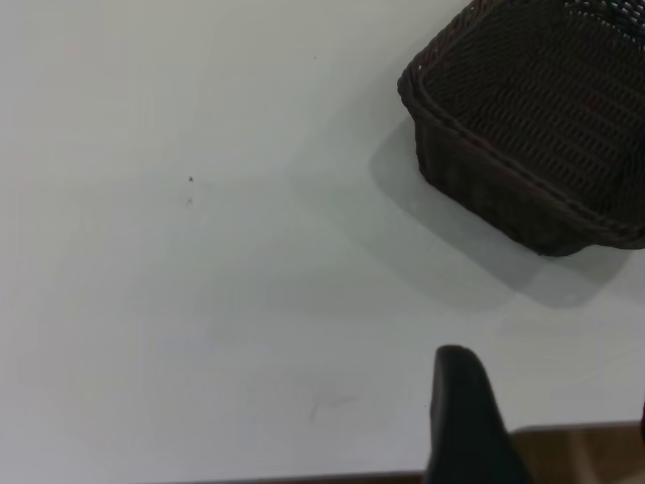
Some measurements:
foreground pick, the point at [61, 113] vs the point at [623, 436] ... the point at [623, 436]
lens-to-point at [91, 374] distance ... 42.7 cm
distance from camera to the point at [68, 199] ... 48.8 cm
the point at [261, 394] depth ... 42.2 cm
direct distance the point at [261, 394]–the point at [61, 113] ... 29.8 cm
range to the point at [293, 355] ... 43.5 cm
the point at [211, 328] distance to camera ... 44.3 cm
